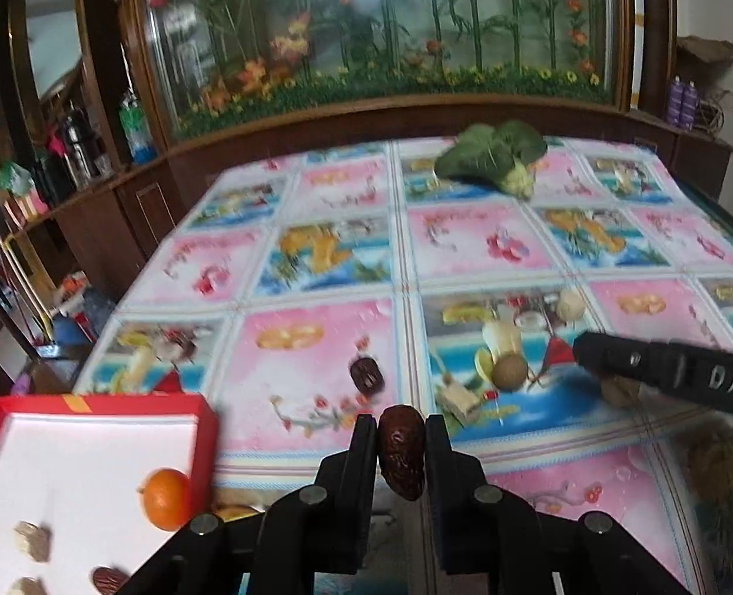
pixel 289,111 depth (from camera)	112.4 centimetres
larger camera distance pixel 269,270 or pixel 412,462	pixel 269,270
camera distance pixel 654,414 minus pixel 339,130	-95.3 centimetres
